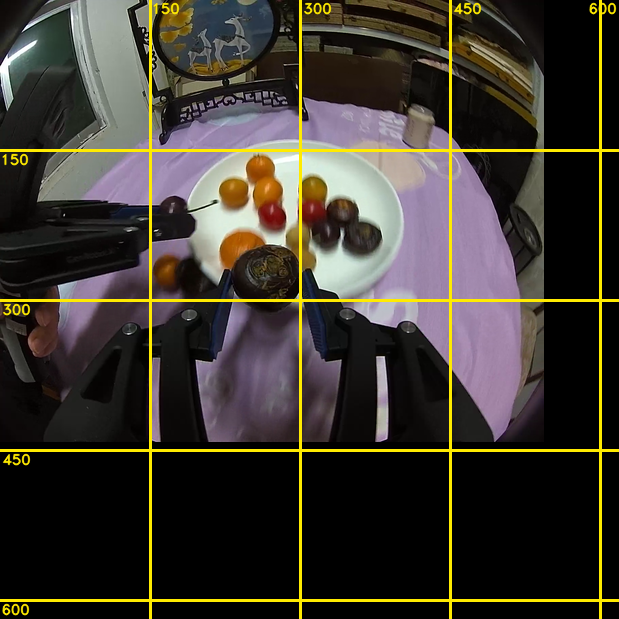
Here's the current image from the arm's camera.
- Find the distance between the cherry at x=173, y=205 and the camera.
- 15.5 cm.
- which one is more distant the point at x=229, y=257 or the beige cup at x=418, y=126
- The beige cup at x=418, y=126.
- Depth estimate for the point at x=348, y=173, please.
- 28.3 cm.
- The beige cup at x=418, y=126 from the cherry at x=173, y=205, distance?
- 45.5 cm.
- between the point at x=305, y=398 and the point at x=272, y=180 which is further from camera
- The point at x=272, y=180.
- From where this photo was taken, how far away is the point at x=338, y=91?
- 92.7 cm.
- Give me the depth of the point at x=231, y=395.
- 13.1 cm.
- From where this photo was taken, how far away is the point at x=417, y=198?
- 25.2 cm.
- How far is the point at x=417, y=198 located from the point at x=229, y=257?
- 27.1 cm.
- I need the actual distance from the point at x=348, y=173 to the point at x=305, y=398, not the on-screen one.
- 28.1 cm.
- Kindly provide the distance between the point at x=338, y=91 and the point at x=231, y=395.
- 123.5 cm.
